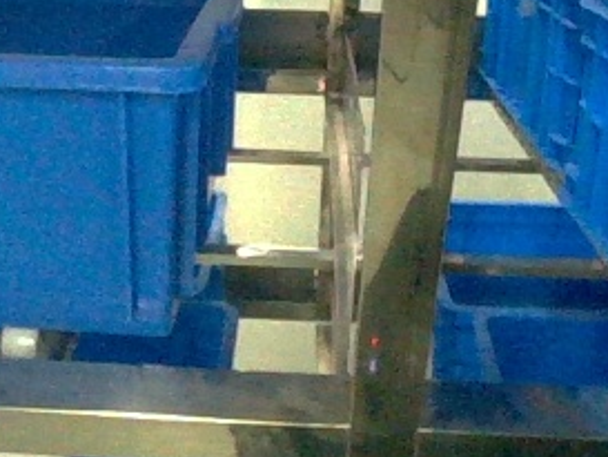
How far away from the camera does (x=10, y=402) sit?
49.7 centimetres

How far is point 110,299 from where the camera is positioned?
0.53 meters

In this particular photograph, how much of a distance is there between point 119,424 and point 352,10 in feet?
2.51

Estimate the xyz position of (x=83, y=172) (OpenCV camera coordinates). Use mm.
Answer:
(-120, -31, 486)

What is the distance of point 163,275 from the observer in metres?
0.52

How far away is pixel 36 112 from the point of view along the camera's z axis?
1.545ft

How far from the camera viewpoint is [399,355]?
18.00 inches

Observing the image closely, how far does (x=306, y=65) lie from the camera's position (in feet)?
3.82

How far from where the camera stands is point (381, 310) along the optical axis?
0.44 meters

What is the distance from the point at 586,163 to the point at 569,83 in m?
0.10

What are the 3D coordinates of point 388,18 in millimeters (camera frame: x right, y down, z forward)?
(34, -85, 358)

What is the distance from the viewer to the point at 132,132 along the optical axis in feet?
1.56

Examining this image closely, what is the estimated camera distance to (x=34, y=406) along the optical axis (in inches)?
19.51

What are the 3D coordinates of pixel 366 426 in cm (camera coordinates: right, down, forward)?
(3.2, 10.2, 48.7)
